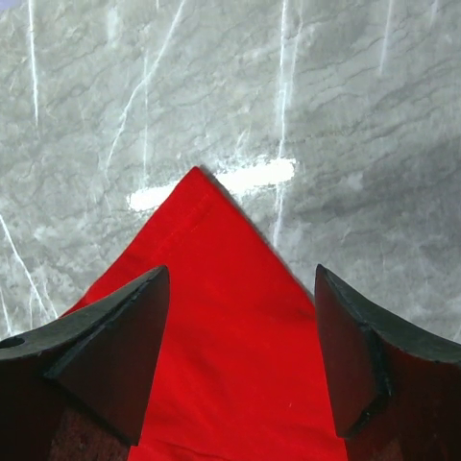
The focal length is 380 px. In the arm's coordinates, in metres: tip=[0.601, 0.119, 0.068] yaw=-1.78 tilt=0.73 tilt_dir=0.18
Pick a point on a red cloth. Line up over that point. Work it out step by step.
Red cloth: at (240, 389)
Where the gripper would land: (273, 246)
Offset right in the picture: about -0.020 m
Offset up in the picture: about -0.086 m
Picture right, in the arm's axes = (cos(yaw), sin(yaw)) = (cos(-1.78), sin(-1.78)) = (-0.208, -0.978)
Picture up, in the arm's axes = (-sin(yaw), cos(yaw)) = (0.978, -0.208)
Move = offset right * picture right + offset up * picture up = -0.020 * (-0.208, -0.978) + (-0.086) * (0.978, -0.208) = (-0.080, 0.037) m
New position = tip + move = (0.601, 0.119) + (-0.080, 0.037) = (0.521, 0.156) m
Distance to move = sqrt((-0.080)^2 + 0.037^2) = 0.088 m
Lined up already (within 0.02 m)? 0.088 >= 0.02, so no
